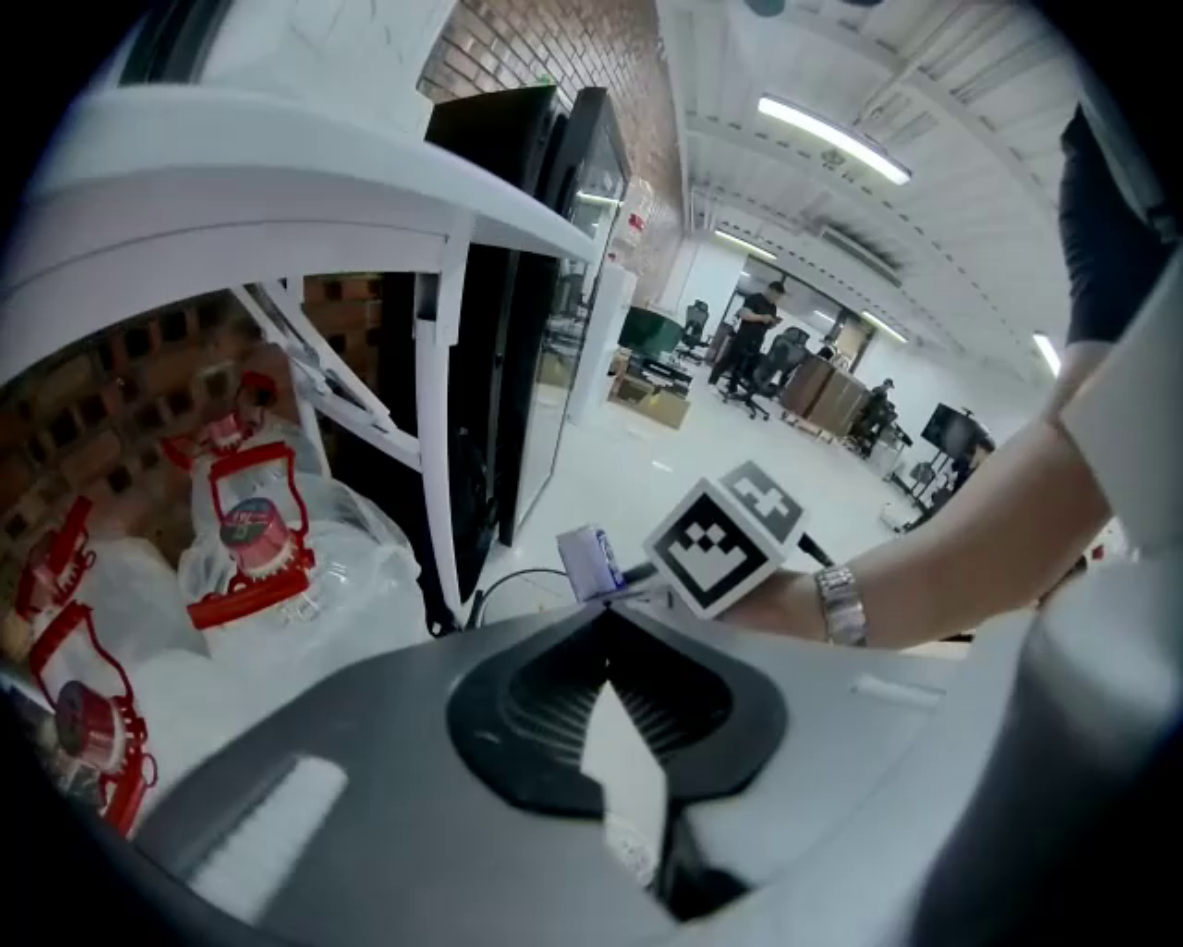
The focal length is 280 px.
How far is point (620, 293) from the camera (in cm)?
118.2
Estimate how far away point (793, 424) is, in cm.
356.0
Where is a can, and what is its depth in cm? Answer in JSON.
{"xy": [588, 561], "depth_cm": 25.9}
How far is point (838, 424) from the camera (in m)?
3.361
